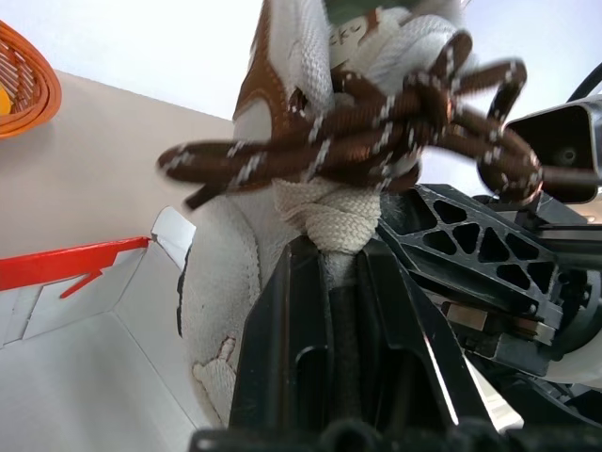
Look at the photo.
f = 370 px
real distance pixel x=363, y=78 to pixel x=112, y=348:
274 mm
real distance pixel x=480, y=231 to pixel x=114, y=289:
260 mm
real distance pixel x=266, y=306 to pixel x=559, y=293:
100 mm
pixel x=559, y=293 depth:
116 mm
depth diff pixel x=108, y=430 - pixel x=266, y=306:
165 mm
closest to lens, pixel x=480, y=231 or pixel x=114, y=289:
pixel x=480, y=231
